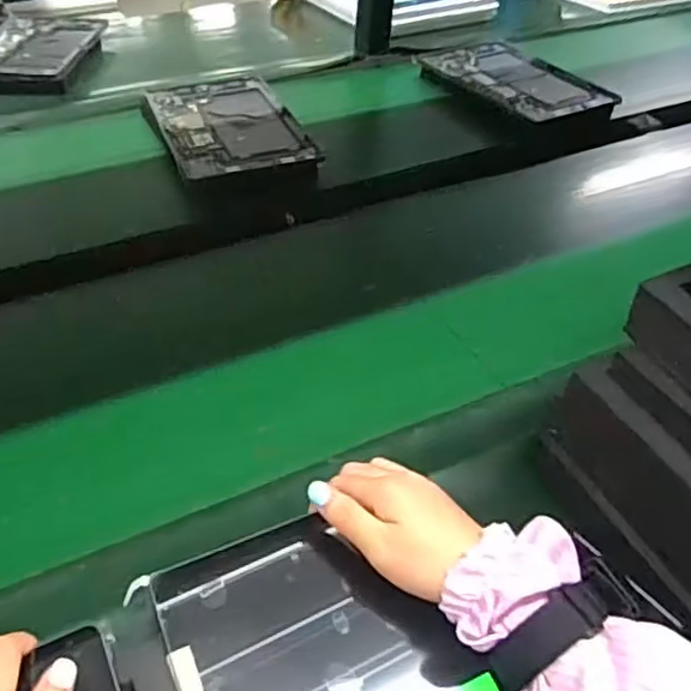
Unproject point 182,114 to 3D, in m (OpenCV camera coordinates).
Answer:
(-0.211, -0.299, 0.866)

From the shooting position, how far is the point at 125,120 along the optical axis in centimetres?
90.5

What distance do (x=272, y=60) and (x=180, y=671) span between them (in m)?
1.301

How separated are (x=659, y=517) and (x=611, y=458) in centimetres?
4.3

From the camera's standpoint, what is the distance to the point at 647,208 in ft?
3.354

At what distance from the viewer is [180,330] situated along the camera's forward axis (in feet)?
2.683

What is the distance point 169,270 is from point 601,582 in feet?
1.881

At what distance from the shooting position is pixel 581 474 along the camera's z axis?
49.6 cm

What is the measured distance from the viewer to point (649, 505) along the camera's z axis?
1.472 feet

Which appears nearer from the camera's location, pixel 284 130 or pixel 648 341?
pixel 648 341

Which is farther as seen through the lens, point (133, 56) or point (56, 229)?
point (133, 56)

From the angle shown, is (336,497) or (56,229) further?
(56,229)

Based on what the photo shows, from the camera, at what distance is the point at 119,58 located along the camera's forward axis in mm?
1125

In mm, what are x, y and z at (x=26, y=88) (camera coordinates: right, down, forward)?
(-461, -373, 950)

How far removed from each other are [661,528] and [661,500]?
19 millimetres

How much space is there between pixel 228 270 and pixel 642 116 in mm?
617

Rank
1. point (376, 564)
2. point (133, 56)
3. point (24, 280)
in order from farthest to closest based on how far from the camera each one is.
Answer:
1. point (133, 56)
2. point (24, 280)
3. point (376, 564)

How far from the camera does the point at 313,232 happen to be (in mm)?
837

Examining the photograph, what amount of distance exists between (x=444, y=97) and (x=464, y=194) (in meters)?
0.150

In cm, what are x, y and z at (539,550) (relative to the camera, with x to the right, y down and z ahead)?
(9.8, 10.4, 37.2)

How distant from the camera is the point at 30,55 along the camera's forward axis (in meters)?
0.983

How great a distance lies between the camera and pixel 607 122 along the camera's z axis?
984mm

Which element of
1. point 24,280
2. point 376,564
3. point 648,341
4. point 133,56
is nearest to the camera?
point 376,564
